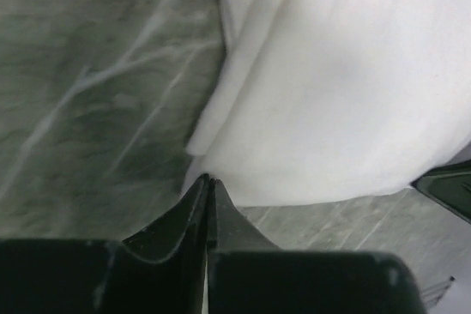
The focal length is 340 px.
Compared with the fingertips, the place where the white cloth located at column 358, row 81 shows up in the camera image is higher.
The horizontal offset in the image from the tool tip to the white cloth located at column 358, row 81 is 7 centimetres to the right.
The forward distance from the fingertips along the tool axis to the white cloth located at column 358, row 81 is 5 centimetres.
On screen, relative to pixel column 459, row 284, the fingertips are higher.
